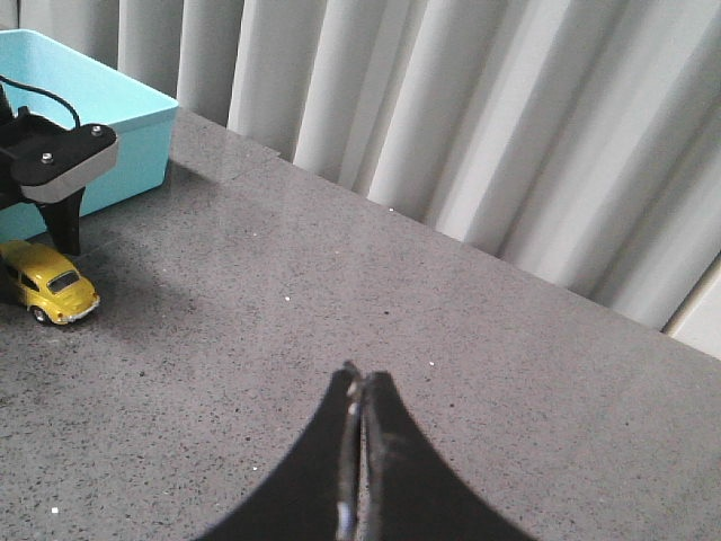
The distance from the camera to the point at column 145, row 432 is 0.392 m.
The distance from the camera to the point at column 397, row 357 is 0.520 m.
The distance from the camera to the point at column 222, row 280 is 0.546 m.
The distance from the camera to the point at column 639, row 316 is 0.690 m.
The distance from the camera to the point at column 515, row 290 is 0.667 m.
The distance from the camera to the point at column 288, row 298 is 0.549 m.
